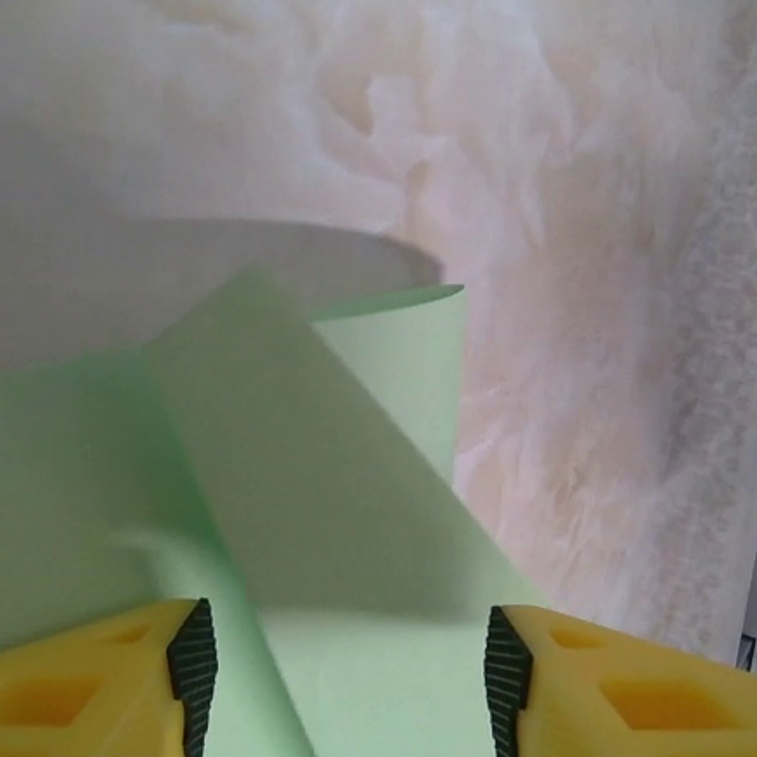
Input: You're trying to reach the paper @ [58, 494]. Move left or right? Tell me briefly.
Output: Left, as far as I can tell.
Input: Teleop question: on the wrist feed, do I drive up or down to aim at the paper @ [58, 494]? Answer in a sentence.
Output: The gripper should go up.
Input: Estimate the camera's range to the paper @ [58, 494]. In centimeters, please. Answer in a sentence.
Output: That's 8.1cm.
